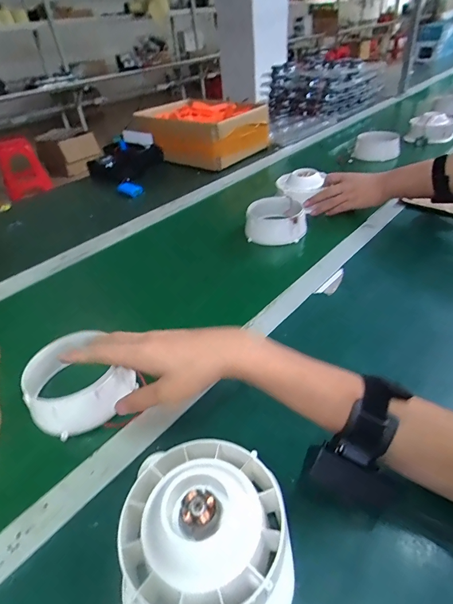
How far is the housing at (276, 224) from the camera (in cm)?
74.6
